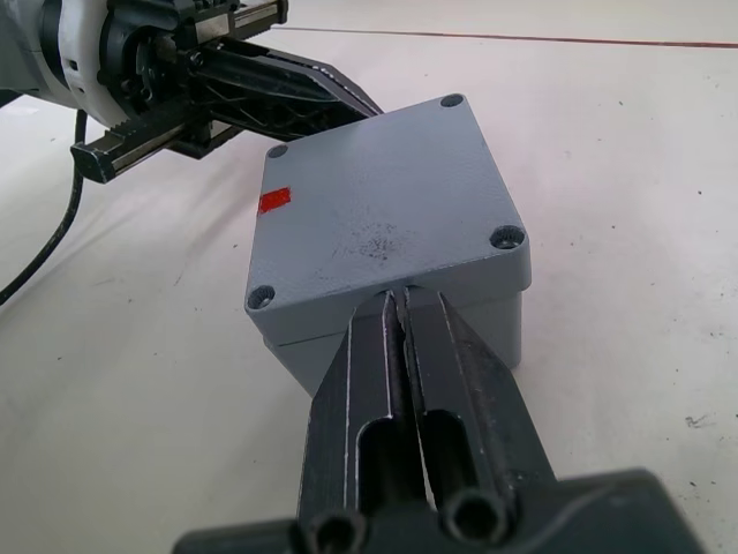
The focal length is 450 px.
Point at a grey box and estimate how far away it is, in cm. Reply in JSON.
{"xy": [400, 202], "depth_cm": 11.7}
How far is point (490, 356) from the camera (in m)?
0.08
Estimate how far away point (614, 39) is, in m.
0.26
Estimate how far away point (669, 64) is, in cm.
23.5
